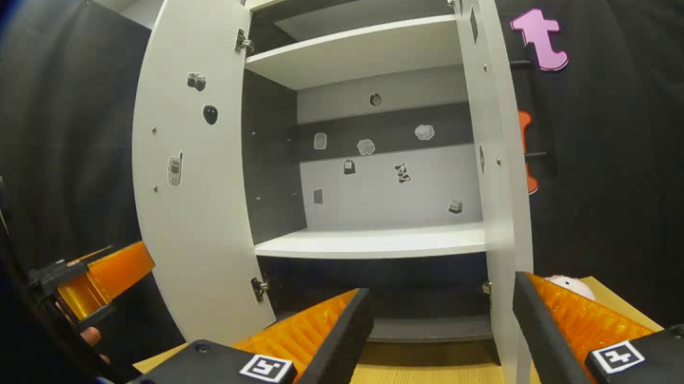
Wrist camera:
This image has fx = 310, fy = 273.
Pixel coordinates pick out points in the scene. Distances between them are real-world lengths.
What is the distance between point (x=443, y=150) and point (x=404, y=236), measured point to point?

around 28.2 cm

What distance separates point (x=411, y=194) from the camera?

around 78.8 cm

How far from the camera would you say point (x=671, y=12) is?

around 34.8 cm

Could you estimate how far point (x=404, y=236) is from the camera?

around 64.5 cm

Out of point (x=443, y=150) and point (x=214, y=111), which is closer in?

point (x=214, y=111)

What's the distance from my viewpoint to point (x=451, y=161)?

around 74.1 cm

